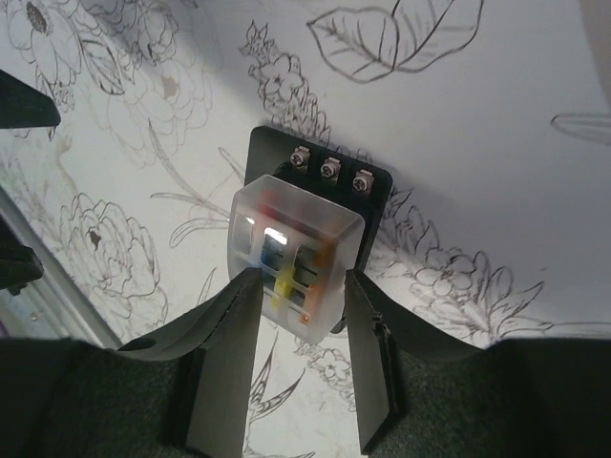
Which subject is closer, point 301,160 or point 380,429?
point 380,429

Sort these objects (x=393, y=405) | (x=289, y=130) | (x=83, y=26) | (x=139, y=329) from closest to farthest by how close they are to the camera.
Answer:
(x=393, y=405)
(x=289, y=130)
(x=83, y=26)
(x=139, y=329)

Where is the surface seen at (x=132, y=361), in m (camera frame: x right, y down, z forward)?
(-0.020, 0.015, 0.042)

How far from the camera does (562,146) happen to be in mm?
118

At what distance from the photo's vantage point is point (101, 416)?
3.8 centimetres

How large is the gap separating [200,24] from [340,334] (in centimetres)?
16.6

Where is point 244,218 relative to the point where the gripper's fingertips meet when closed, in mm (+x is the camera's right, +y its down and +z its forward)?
(-20, -23, 0)

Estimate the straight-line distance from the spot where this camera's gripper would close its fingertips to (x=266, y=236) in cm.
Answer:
1.9

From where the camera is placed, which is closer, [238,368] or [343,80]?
[238,368]

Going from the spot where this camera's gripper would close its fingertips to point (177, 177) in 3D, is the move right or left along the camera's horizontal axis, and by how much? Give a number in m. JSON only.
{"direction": "left", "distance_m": 0.071}

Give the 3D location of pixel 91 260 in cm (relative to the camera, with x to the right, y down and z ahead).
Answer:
(-17.8, 2.4, 30.4)

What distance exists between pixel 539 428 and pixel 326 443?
217 millimetres

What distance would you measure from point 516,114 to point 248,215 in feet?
0.329

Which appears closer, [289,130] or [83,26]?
[289,130]

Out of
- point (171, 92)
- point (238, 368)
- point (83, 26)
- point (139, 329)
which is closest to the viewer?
point (238, 368)

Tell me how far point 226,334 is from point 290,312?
7.4 centimetres

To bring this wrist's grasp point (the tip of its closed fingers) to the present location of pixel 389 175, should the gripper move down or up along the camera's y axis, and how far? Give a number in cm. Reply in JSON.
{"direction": "up", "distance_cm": 4.0}

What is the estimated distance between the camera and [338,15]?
5.59 inches

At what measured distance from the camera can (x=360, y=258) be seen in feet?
0.516

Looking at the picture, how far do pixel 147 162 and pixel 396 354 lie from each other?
207 mm

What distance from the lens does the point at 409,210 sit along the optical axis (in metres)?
0.151

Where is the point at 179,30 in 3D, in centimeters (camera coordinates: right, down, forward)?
(-6.4, -10.0, 18.4)

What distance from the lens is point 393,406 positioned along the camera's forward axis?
69 mm

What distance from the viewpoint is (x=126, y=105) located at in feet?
0.729

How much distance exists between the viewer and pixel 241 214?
14.9 cm

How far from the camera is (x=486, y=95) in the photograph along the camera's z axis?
0.125 metres

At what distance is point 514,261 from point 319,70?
0.348 feet
